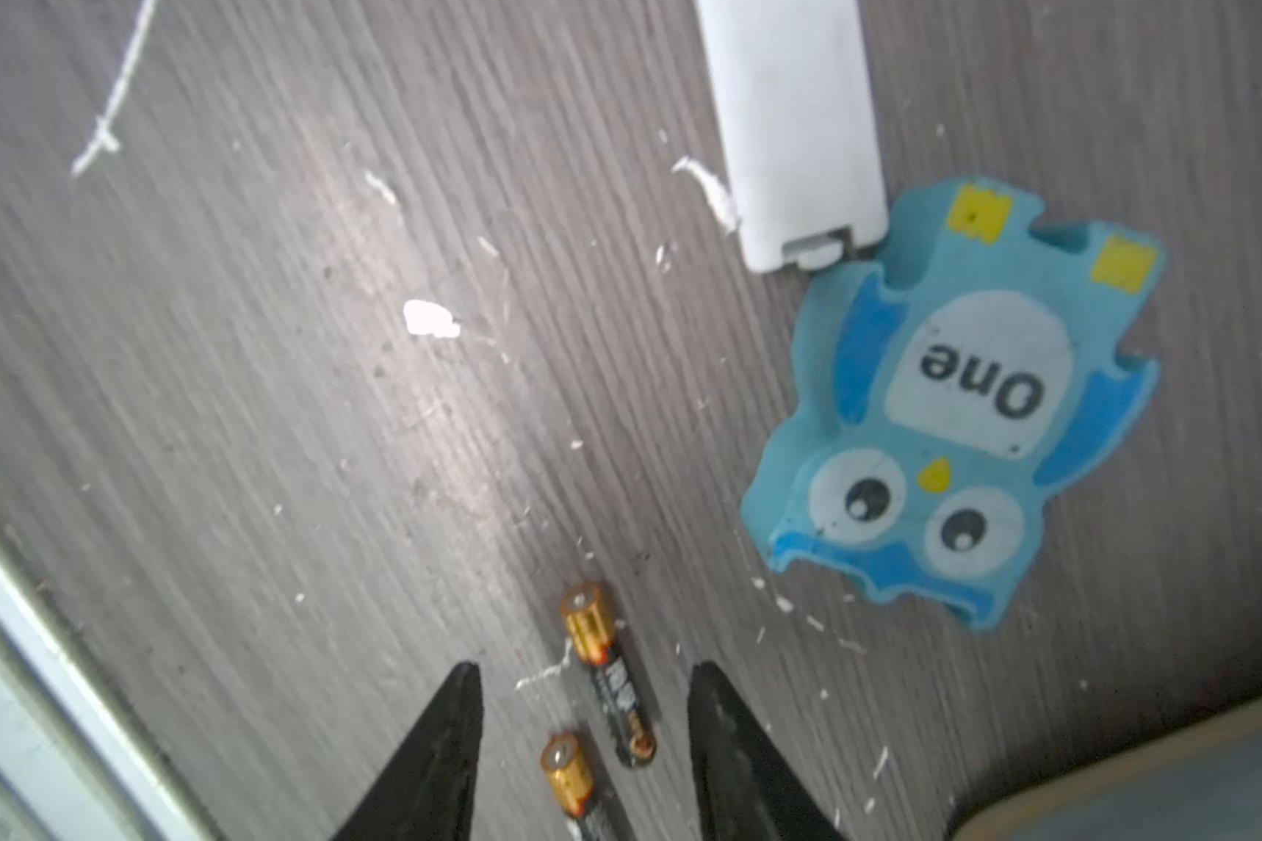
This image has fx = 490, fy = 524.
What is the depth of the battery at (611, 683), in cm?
11.3
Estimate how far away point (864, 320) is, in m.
0.082
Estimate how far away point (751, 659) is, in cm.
11.9
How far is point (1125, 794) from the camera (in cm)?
10.8
